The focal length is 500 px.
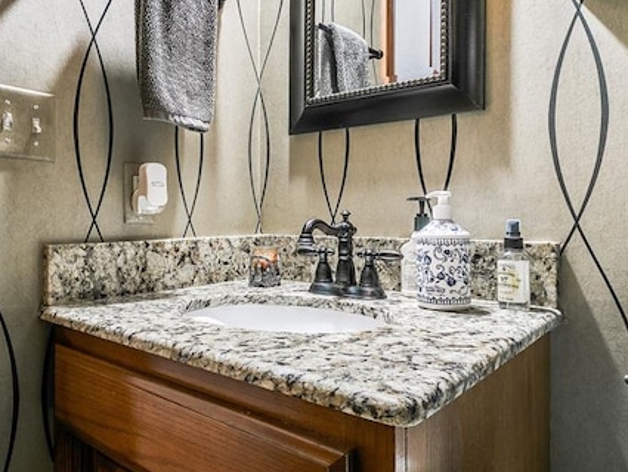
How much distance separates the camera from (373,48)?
3.54 feet

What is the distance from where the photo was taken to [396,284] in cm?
104

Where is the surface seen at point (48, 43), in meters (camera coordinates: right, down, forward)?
(-0.47, -0.34, 0.83)

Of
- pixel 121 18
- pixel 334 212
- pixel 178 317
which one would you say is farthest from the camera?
pixel 334 212

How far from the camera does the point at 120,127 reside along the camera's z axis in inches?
37.5

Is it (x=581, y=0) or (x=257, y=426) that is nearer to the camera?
(x=257, y=426)

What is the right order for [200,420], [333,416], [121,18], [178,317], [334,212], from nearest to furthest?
1. [333,416]
2. [200,420]
3. [178,317]
4. [121,18]
5. [334,212]

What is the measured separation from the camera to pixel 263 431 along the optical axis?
0.52m

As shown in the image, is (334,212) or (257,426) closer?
(257,426)

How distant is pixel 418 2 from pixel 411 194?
38 centimetres

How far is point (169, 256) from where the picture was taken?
1.03m

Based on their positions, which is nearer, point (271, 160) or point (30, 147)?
point (30, 147)

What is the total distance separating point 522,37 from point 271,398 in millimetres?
768

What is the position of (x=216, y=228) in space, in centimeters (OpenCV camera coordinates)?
(-23, -2, 117)

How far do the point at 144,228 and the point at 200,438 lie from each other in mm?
538

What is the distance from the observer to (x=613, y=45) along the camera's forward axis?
843 millimetres

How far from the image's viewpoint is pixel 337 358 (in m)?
0.56

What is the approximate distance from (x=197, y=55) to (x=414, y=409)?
2.66ft

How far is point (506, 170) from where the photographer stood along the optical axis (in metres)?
0.94

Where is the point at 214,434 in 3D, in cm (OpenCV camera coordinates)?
(-11, 22, 57)

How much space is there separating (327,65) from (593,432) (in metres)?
0.87

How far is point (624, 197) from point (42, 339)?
989 mm

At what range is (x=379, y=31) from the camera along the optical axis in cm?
106
